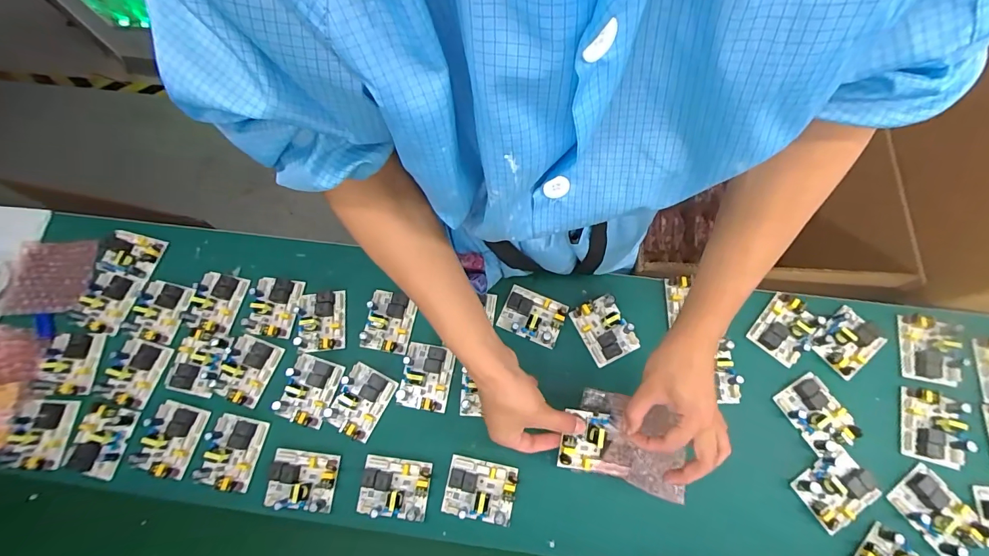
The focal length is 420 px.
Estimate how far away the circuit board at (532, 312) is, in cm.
55.9
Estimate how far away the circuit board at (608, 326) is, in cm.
54.8
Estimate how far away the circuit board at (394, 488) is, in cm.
49.8
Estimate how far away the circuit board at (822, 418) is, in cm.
51.2
